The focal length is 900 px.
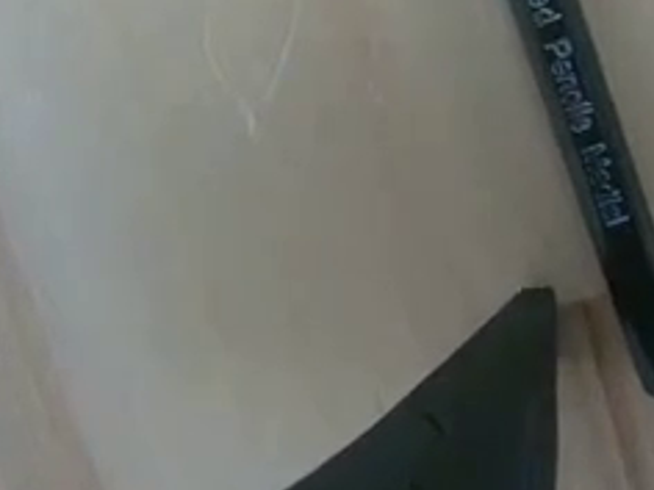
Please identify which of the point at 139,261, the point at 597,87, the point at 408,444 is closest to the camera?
the point at 408,444

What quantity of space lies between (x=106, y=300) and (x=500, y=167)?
0.050 meters

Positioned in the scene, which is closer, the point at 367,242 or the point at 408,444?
the point at 408,444

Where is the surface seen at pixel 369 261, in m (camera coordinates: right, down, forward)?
(0.005, 0.002, 0.107)

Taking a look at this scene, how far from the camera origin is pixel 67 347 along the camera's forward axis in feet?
0.394

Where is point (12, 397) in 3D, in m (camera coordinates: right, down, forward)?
(-0.037, 0.018, 0.124)

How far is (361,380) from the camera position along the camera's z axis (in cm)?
11.2

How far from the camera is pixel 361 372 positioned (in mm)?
112

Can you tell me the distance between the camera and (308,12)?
3.93 inches

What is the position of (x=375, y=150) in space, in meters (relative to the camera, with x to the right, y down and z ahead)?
(0.006, -0.011, 0.103)

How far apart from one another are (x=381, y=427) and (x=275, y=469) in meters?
0.050

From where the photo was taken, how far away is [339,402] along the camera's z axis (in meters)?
0.114

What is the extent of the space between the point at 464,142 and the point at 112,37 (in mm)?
41

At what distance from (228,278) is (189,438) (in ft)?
0.072

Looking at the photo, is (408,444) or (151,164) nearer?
(408,444)

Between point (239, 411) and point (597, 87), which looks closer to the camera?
point (597, 87)

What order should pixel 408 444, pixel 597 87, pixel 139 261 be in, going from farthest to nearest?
1. pixel 139 261
2. pixel 597 87
3. pixel 408 444

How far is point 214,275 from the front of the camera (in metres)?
0.112

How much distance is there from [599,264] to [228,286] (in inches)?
1.72

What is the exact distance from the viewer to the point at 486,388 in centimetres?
7.7

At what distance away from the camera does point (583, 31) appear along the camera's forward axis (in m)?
0.091

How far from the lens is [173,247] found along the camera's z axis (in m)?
0.113
